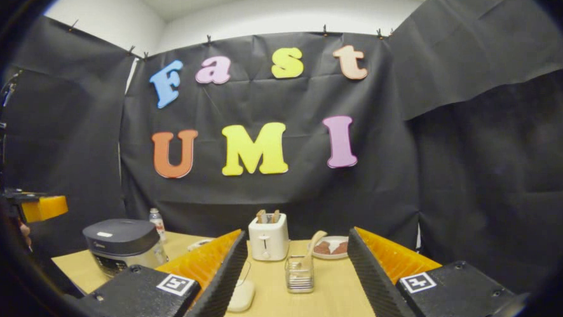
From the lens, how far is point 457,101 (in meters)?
0.587

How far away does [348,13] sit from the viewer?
141.0 cm

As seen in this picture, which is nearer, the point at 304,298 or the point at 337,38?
the point at 304,298

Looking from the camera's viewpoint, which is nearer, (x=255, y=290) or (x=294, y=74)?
(x=255, y=290)

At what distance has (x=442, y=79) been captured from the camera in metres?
0.645

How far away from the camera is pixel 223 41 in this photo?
1.123 meters

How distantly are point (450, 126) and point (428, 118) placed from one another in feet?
0.536

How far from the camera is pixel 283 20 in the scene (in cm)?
147.9

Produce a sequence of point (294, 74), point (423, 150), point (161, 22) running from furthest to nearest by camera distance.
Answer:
point (161, 22) → point (294, 74) → point (423, 150)

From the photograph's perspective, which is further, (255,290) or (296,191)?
(296,191)

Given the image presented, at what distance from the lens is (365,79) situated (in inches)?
41.23

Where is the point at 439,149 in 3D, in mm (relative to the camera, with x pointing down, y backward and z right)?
(-43, -766, 754)

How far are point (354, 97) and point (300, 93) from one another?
1.004 ft

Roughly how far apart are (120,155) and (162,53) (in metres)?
0.872

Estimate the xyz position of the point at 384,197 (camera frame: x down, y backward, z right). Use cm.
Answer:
(24.3, -98.8, 55.6)

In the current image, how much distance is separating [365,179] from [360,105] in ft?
1.494

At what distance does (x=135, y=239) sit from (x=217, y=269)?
458 millimetres

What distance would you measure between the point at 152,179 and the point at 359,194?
1.194 metres

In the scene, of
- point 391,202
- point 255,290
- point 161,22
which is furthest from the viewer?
point 161,22

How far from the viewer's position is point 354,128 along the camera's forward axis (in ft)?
3.348

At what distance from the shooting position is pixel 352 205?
1021 millimetres

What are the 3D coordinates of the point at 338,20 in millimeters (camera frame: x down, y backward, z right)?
(-1404, -1386, 493)

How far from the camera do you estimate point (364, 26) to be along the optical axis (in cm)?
121.3
